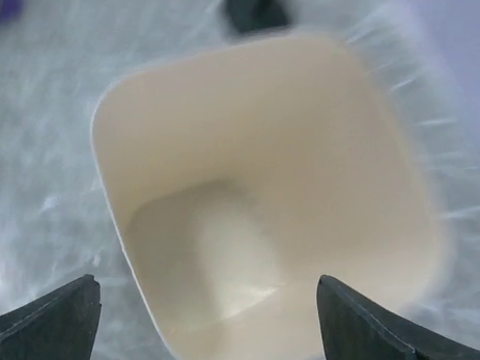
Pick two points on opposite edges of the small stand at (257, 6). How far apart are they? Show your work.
Real size ≈ 8.4 cm
Opposite edges: (224, 13), (280, 3)
Size in pixels = √((280 - 224)² + (13 - 3)²) = 57 px
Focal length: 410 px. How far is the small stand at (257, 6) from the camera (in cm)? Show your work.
Depth = focal length × real size / size in pixels = 410 × 8.4 / 57 = 60.4 cm
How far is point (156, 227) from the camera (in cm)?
50.0
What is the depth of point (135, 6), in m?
0.553
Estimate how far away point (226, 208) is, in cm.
52.6
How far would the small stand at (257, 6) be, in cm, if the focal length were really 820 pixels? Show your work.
Depth = focal length × real size / size in pixels = 820 × 8.4 / 57 = 120.8 cm
